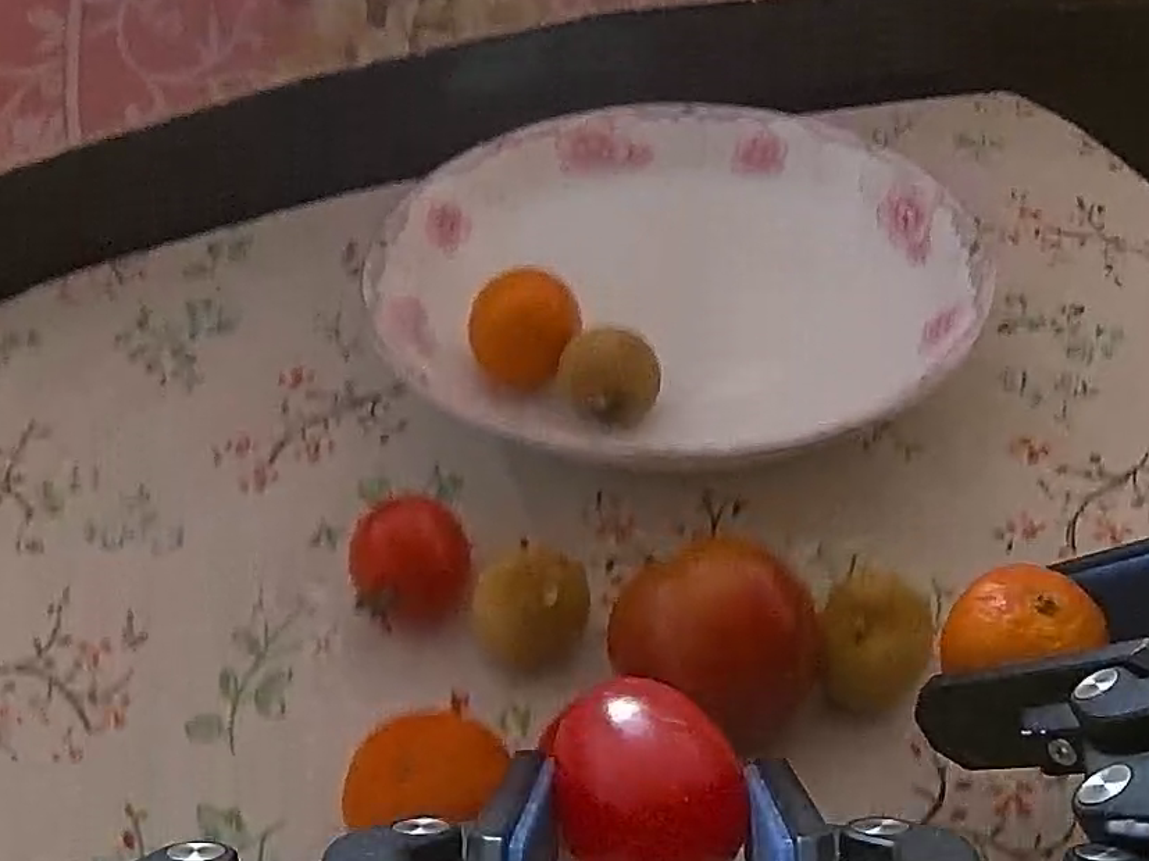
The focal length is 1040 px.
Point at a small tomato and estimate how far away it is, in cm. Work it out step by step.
Position in the image: (411, 558)
Edges: (346, 563), (474, 563)
Size in the image = 474 - 346 = 128 px
Real size ≈ 2.9 cm
Distance = focal length * real size / size in the image = 1040 * 2.9 / 128 = 23.6 cm
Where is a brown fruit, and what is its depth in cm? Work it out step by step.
Position in the image: (609, 371)
Edges: (562, 360), (658, 392)
Size in the image = sqrt((658 - 562)^2 + (392 - 360)^2) = 101 px
Real size ≈ 2.6 cm
Distance = focal length * real size / size in the image = 1040 * 2.6 / 101 = 26.8 cm
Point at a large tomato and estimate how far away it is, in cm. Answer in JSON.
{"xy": [713, 635], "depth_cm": 19.8}
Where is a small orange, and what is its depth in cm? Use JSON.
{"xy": [1023, 618], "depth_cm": 17.1}
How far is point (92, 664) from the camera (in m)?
0.229
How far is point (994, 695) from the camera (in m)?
0.158
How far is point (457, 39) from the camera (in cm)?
34.6
